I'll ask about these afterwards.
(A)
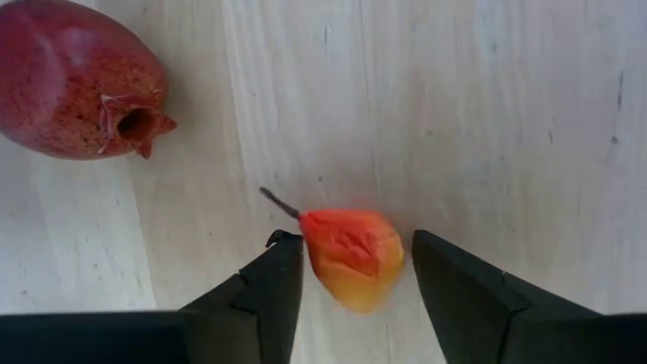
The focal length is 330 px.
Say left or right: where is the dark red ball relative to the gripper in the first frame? left
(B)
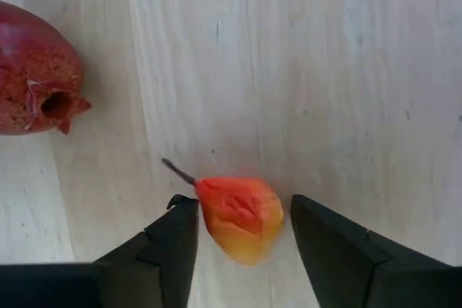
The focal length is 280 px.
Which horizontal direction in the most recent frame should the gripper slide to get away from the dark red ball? right
